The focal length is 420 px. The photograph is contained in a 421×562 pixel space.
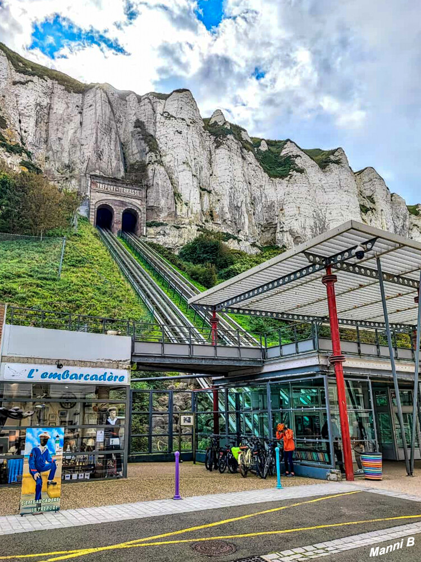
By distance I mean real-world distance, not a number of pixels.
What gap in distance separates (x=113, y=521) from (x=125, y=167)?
67.0 meters

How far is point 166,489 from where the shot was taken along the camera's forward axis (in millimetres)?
10906

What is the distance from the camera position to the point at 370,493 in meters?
10.2

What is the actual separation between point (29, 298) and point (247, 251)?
1671 inches

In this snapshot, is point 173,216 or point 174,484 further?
point 173,216

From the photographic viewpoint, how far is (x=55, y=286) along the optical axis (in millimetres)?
33812

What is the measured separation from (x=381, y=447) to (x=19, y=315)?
51.0 feet

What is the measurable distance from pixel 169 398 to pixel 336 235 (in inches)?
378

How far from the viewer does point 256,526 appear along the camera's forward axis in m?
6.99

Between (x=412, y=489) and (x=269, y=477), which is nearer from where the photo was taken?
(x=412, y=489)

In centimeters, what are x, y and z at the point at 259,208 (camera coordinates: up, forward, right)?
(1369, 7912, 914)

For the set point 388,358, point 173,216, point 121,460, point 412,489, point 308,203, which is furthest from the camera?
point 308,203

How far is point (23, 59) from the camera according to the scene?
72.6 metres

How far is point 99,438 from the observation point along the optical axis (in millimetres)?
12297

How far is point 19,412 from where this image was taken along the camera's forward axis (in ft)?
37.5

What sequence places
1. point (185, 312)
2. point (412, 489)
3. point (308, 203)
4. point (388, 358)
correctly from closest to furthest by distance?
1. point (412, 489)
2. point (388, 358)
3. point (185, 312)
4. point (308, 203)

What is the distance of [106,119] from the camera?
6925cm

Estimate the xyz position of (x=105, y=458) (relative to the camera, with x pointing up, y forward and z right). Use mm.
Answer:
(-5229, 12406, -3107)

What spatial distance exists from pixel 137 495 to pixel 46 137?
2566 inches

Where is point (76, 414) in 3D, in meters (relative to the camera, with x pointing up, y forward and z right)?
(-3.82, 12.05, -3.86)

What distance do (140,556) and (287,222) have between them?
242 ft

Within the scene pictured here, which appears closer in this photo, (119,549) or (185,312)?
(119,549)

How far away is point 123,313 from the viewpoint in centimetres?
3161
